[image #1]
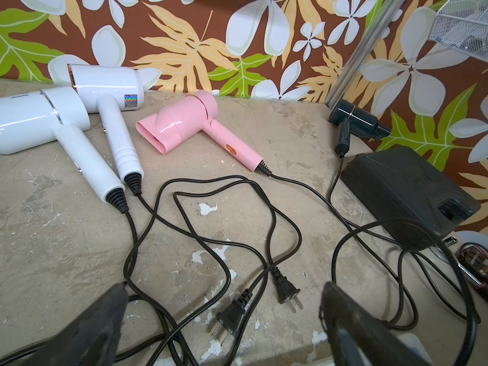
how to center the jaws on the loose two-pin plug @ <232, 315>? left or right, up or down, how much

0.007m right / 0.137m down.

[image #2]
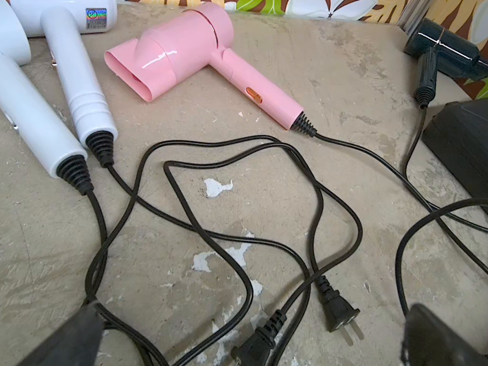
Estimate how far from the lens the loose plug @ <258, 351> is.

0.226m.

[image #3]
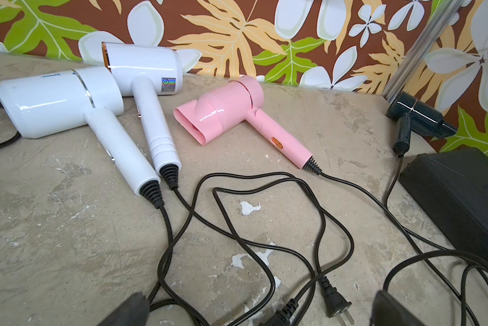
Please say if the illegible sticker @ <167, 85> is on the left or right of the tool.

Left.

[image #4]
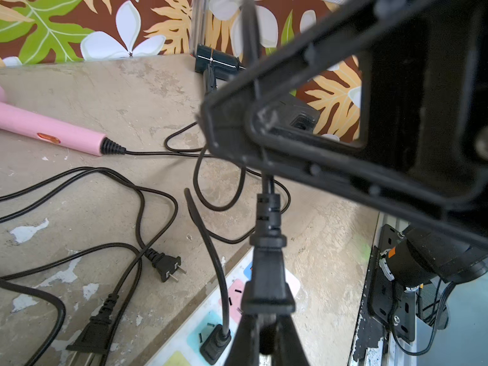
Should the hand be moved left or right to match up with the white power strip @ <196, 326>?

Left.

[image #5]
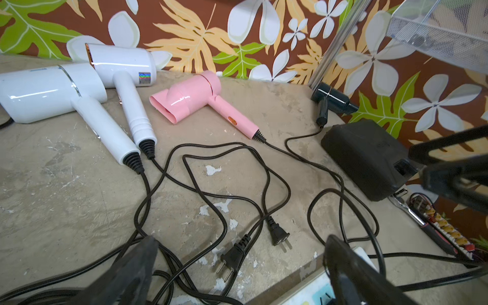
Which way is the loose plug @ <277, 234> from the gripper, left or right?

Right.

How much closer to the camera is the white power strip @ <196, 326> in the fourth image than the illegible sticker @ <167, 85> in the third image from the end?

0.195m.

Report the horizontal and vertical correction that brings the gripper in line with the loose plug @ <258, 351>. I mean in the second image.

0.002m right / 0.136m down.

